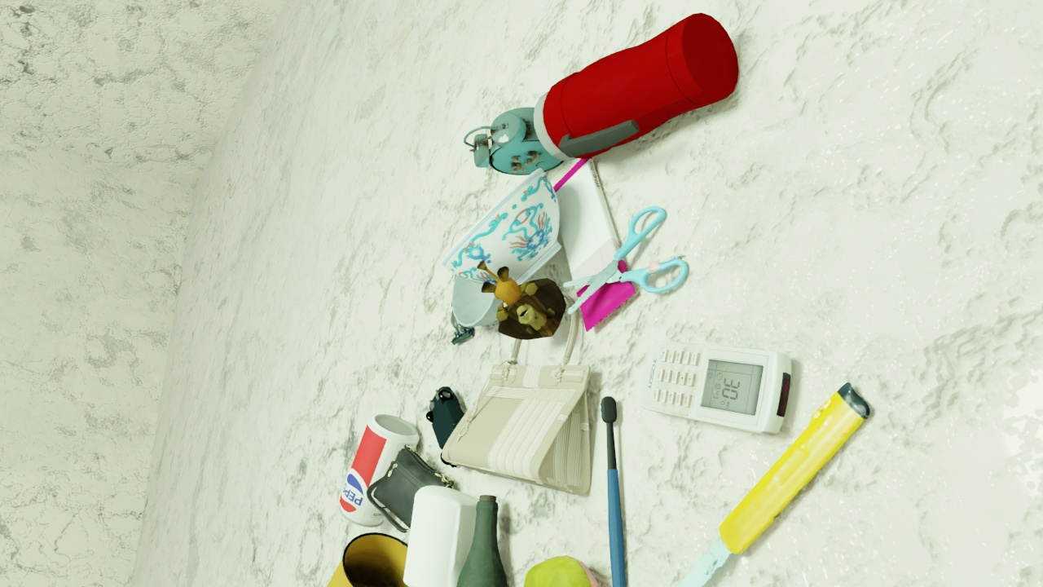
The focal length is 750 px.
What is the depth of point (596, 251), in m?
0.758
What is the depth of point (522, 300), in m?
0.703
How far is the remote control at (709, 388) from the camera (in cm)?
58.2
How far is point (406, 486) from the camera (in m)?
0.863
